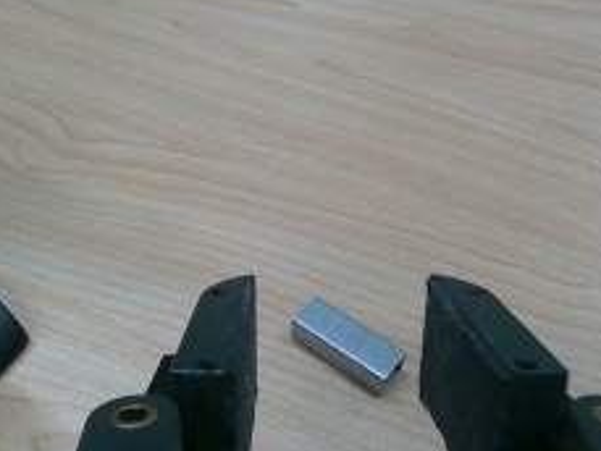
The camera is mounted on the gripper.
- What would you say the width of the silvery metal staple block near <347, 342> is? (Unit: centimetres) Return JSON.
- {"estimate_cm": 1.5}
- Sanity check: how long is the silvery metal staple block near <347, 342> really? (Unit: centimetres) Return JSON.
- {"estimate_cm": 3.5}
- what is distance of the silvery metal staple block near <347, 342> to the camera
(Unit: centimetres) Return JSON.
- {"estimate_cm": 17.4}
